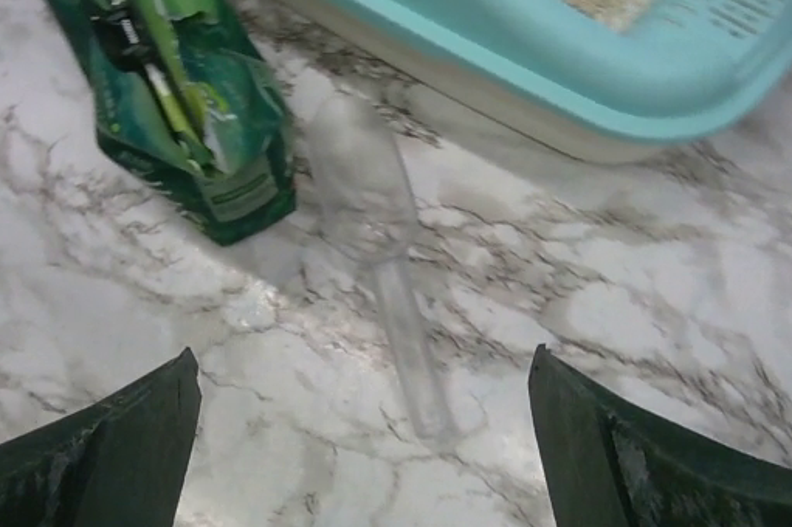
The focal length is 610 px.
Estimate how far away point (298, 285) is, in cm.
42.5
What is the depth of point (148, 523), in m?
0.116
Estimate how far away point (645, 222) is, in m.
0.424
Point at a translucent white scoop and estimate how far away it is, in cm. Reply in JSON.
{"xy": [358, 168], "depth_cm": 44.5}
